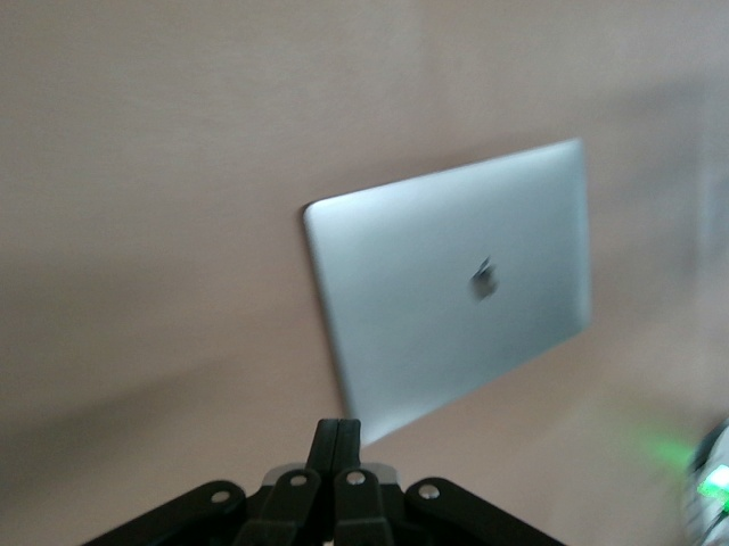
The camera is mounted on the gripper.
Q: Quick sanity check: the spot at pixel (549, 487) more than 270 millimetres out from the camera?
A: yes
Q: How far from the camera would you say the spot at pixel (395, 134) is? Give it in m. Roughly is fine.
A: 0.35 metres
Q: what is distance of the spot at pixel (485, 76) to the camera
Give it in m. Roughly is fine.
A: 0.39 metres
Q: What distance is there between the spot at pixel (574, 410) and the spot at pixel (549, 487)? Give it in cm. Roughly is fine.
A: 10 centimetres
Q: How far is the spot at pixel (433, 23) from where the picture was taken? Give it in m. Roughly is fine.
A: 0.35 metres
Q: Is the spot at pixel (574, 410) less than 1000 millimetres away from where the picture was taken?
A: yes
